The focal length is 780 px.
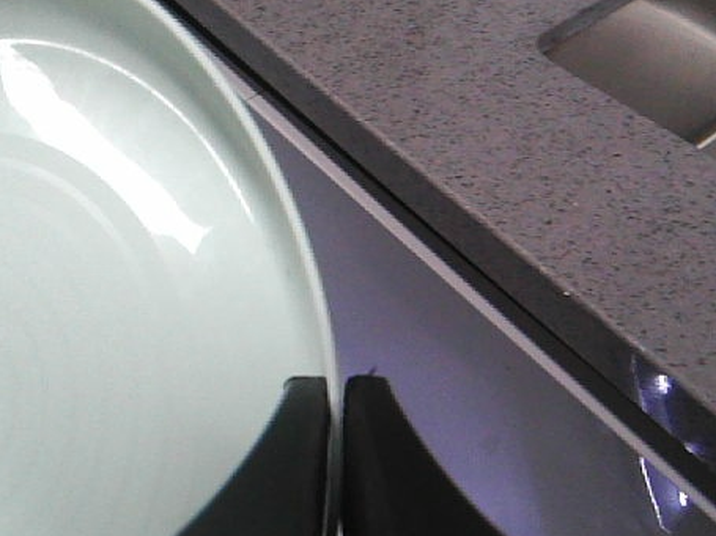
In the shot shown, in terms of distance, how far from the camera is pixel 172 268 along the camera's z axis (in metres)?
0.17

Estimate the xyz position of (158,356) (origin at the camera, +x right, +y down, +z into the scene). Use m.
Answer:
(-0.043, 0.019, 0.165)

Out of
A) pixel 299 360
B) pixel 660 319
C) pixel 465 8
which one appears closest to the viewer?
pixel 299 360

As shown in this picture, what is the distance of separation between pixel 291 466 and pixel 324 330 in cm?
7.0

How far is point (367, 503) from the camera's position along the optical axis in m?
0.08

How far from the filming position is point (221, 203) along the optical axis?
0.17 m

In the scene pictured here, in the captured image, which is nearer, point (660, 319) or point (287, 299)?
point (287, 299)

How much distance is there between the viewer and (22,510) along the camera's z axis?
6.51 inches

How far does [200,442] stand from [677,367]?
8.13 inches

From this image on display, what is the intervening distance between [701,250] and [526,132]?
97 mm

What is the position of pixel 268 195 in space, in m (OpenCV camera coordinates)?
(-0.019, -0.016, 0.166)

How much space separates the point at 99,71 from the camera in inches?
6.85

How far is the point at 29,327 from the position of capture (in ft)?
0.56

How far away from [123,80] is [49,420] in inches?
3.03

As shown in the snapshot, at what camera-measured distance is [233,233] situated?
16.8cm

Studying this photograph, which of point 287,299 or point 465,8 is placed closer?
point 287,299

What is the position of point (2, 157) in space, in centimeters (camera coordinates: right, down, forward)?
(-8.2, -2.5, 17.6)

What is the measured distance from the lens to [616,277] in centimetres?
32.2

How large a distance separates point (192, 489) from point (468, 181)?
0.23 m

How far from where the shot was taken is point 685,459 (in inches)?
12.90

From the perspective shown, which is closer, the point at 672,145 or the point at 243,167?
the point at 243,167

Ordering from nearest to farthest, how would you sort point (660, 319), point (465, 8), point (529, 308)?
1. point (660, 319)
2. point (529, 308)
3. point (465, 8)

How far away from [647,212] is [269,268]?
0.742 feet
